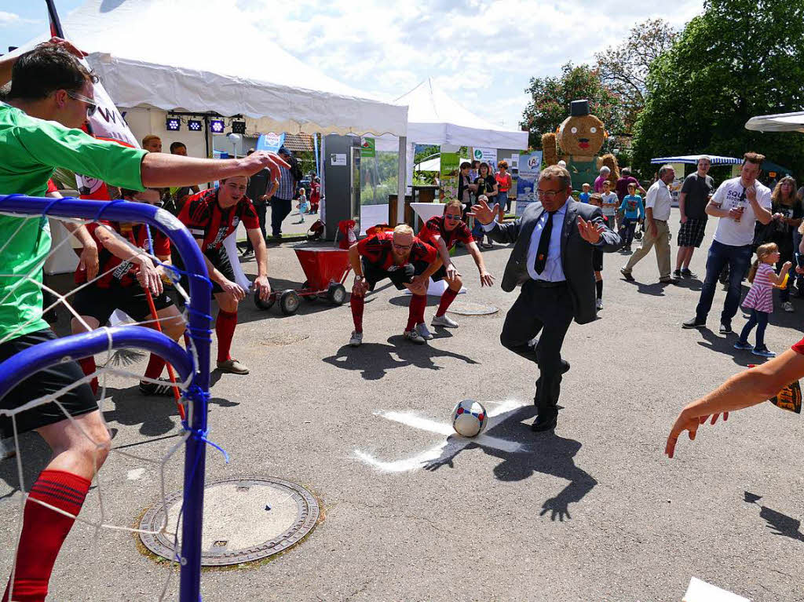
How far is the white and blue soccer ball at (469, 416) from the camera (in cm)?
457.0
